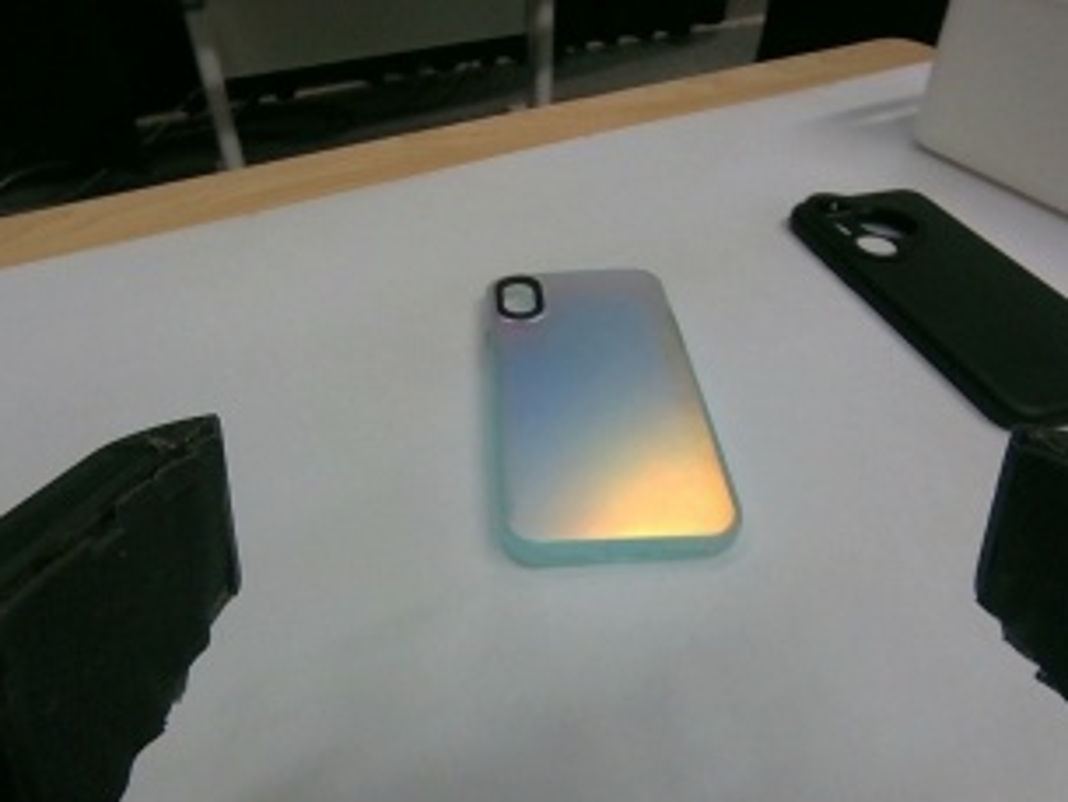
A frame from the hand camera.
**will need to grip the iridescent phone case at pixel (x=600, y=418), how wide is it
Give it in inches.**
3.0 in

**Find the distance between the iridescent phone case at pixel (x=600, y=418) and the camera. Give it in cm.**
26.5 cm

